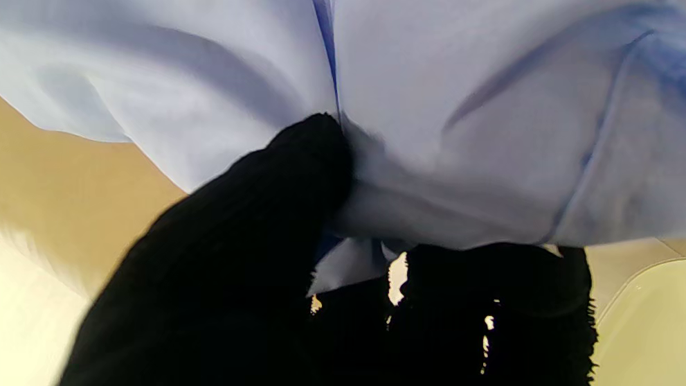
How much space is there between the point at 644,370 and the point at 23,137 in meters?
0.604

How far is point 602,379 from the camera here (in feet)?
0.880

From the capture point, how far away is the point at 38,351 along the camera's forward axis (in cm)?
35.8

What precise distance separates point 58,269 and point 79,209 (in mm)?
63

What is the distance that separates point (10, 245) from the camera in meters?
0.374

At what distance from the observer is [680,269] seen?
250 mm

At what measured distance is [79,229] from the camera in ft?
1.197

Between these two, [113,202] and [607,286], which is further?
[113,202]

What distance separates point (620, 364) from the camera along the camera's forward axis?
0.866 feet

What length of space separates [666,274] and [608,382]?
0.268ft

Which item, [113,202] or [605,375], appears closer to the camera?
[605,375]

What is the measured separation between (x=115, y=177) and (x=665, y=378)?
0.477 meters

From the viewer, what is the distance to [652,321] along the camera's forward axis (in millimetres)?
257

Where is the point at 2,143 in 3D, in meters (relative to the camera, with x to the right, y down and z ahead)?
(-0.392, -0.057, 0.403)

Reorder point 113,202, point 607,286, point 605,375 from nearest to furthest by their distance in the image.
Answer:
1. point 605,375
2. point 607,286
3. point 113,202

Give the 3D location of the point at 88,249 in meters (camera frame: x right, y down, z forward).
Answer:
(-0.253, 0.056, 0.358)

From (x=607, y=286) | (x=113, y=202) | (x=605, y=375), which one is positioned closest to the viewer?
(x=605, y=375)

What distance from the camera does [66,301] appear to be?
0.361 metres

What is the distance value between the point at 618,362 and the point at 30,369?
0.508 meters

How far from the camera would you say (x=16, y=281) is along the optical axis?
1.219ft

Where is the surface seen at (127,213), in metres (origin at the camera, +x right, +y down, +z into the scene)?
(-0.217, 0.021, 0.364)
